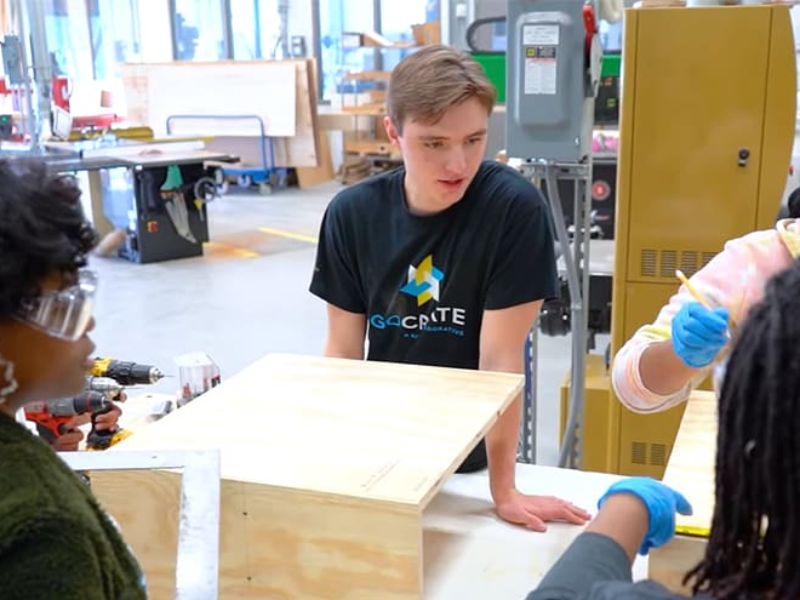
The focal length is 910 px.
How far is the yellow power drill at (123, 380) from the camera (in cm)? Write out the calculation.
Endpoints: (104, 357), (104, 449)
Real size ≈ 16.9 cm
Size in the image = 449 − 357 = 92 px
Depth = focal length × real size ÷ size in the image = 910 × 16.9 ÷ 92 = 167.2 cm
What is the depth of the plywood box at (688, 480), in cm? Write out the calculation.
Endpoints: (707, 391), (672, 591)
Real size ≈ 26.8 cm
Size in the image = √((707 − 672)² + (591 − 391)²) = 203 px
Depth = focal length × real size ÷ size in the image = 910 × 26.8 ÷ 203 = 120.1 cm
